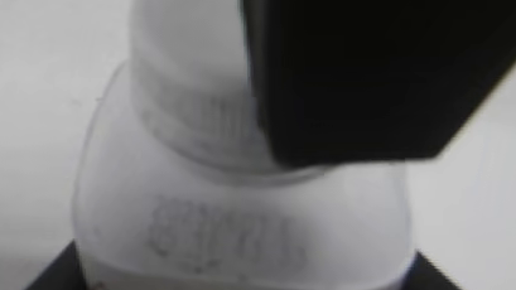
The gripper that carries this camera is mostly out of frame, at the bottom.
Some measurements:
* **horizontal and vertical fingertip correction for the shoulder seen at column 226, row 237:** left: 0.2 cm / up: 2.6 cm
